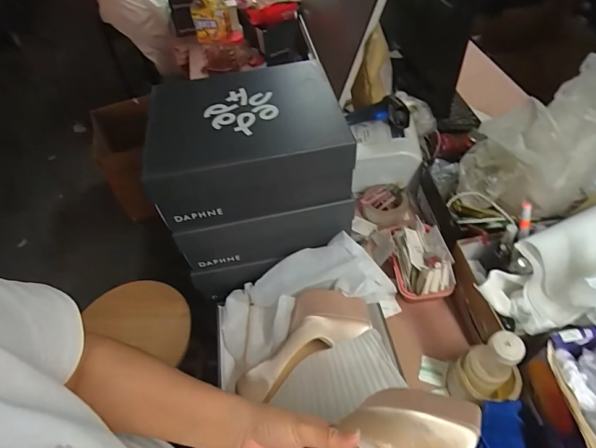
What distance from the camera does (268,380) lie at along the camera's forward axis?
0.584m

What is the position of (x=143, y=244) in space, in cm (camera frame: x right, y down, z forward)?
(-90.9, 11.8, 218.2)

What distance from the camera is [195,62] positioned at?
136.4 centimetres

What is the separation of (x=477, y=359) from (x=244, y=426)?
37.1 cm

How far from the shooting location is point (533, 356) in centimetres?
54.1

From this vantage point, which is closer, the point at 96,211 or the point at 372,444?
the point at 372,444

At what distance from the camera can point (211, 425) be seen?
1.208 feet

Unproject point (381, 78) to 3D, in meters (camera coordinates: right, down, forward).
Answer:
(0.221, -0.386, 0.982)

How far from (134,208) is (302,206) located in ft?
3.903

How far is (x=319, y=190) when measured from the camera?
1.872ft

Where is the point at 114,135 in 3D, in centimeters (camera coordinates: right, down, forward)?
(-74.7, -36.2, 151.0)

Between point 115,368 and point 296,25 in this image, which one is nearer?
point 115,368

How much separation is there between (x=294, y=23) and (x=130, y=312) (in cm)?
98.9

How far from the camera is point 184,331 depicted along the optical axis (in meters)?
0.833

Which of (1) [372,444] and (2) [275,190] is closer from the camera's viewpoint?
(1) [372,444]

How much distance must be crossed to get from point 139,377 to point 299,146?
0.343 meters

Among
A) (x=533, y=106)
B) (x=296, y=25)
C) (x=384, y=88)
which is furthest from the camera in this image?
(x=296, y=25)

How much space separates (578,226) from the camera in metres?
0.600

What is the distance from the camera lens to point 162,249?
85.75 inches

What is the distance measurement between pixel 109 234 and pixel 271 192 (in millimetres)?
1967

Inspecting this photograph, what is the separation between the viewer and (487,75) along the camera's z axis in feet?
3.236

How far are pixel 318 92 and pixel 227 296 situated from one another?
39.1cm

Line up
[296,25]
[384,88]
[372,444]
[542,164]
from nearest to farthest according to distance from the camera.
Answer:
[372,444] < [542,164] < [384,88] < [296,25]
